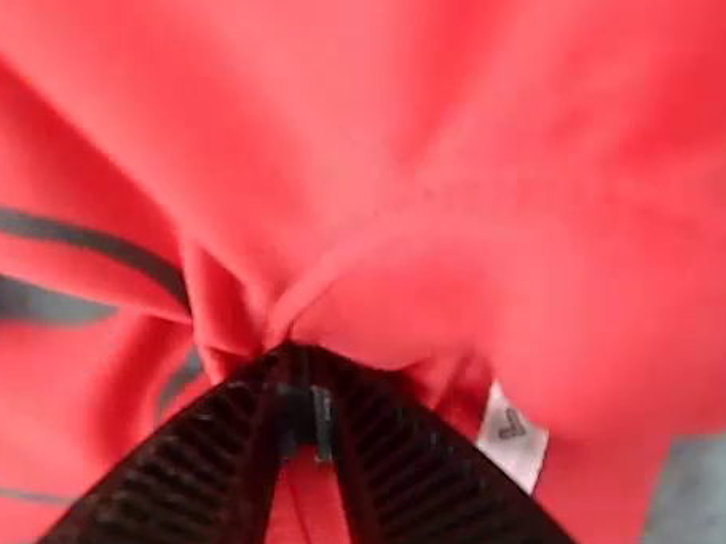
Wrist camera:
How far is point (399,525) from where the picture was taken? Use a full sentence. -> The distance from the camera to point (399,525) is 3.4 in.
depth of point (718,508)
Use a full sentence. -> Measured from the camera, point (718,508) is 4.9 in away.
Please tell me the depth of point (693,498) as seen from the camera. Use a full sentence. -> Point (693,498) lies at roughly 5.0 in from the camera.
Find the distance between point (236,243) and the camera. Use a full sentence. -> Point (236,243) appears at a camera distance of 4.4 in.
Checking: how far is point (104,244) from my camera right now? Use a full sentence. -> The depth of point (104,244) is 4.6 in.
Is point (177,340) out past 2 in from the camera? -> yes
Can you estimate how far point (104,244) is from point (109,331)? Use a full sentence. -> From point (109,331) to point (104,244) it is 0.7 in.
